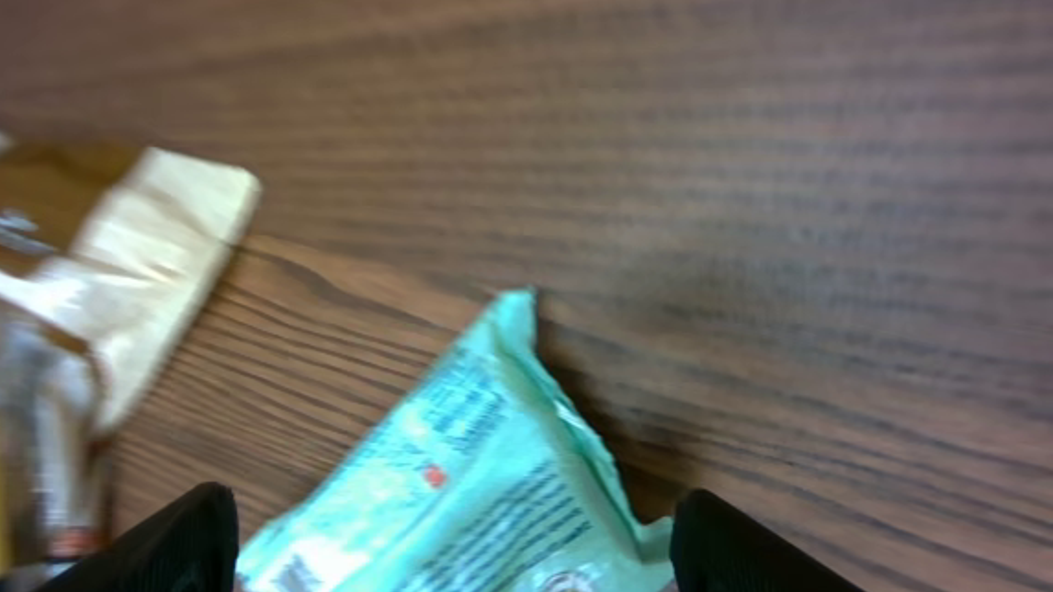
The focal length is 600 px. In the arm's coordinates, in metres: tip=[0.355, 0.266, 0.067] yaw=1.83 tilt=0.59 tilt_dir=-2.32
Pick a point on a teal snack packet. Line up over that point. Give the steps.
Teal snack packet: pixel (467, 530)
Where the gripper would land: (526, 462)
Error right in the image: about -0.015 m
Error up in the image: about -0.019 m
Image right, in the arm's axes = (cos(yaw), sin(yaw)) = (cos(1.83), sin(1.83)) = (-0.256, 0.967)
Image up, in the arm's axes = (-sin(yaw), cos(yaw)) = (-0.967, -0.256)
Move = error right * image right + error up * image up = -0.015 * (-0.256, 0.967) + (-0.019) * (-0.967, -0.256) = (0.022, -0.010) m
Goal = tip + move = (0.355, 0.266) + (0.022, -0.010) = (0.377, 0.256) m
Distance to move = sqrt(0.022^2 + (-0.010)^2) = 0.024 m
Lined up before the move (within 0.02 m)? 0.024 >= 0.02, so no
